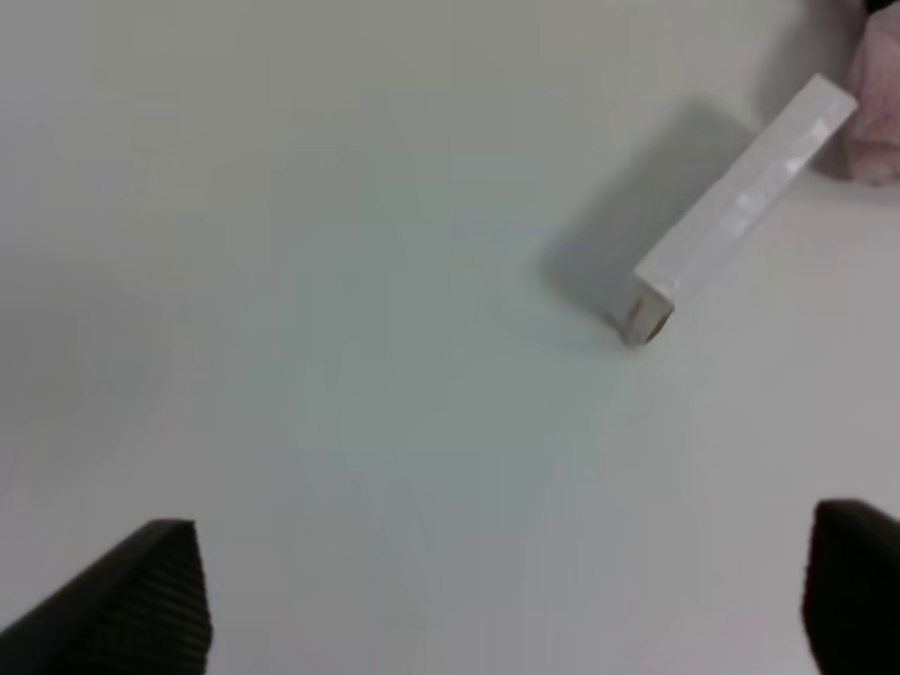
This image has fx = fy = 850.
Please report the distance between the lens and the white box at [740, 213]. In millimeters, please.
442 mm
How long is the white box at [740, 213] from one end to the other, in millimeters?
173 mm
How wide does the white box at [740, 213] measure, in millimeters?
29 mm
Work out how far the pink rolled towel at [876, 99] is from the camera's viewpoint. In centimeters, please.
46.6 cm
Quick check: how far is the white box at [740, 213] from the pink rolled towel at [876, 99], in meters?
0.107 m
